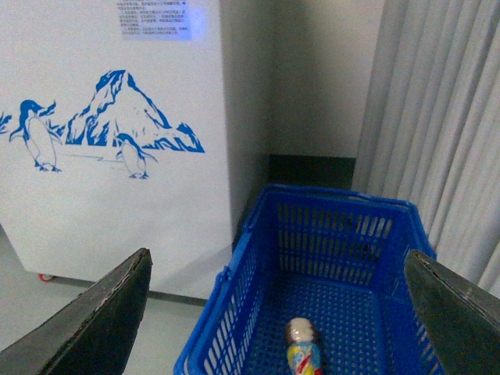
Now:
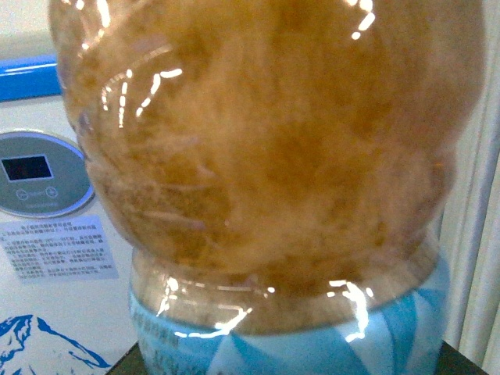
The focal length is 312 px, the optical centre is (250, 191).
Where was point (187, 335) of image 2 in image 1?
out of view
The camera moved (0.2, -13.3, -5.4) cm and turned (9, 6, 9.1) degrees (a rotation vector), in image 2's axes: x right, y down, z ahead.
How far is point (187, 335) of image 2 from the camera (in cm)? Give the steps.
In image 1: out of view, so can't triangulate
Depth by eye: about 8.8 cm
